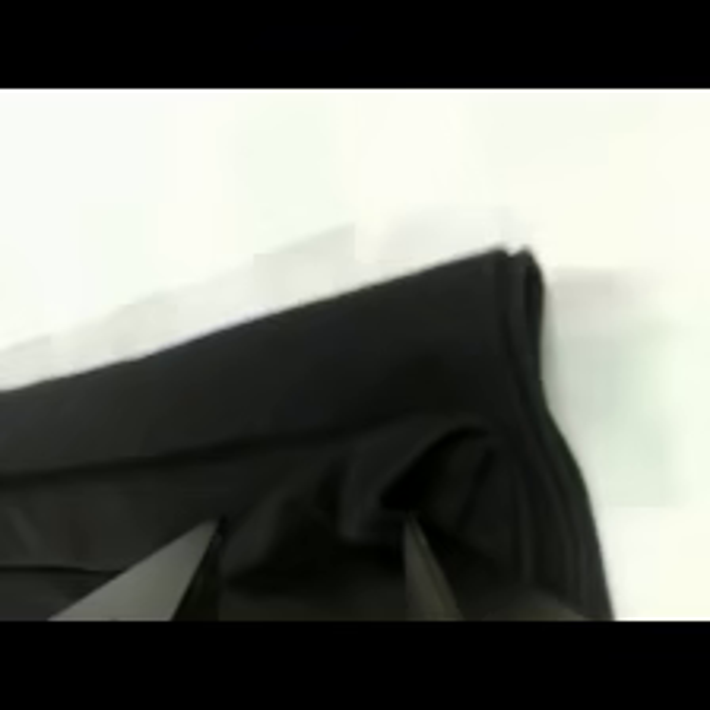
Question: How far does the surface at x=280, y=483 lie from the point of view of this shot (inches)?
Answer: 8.3 in.

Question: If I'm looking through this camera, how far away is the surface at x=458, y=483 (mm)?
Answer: 190 mm.

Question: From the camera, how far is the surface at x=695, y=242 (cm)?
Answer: 16.1 cm.

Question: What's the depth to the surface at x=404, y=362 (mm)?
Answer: 195 mm.

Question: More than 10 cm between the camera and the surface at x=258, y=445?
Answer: Yep.

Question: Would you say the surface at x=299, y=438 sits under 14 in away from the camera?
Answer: Yep.

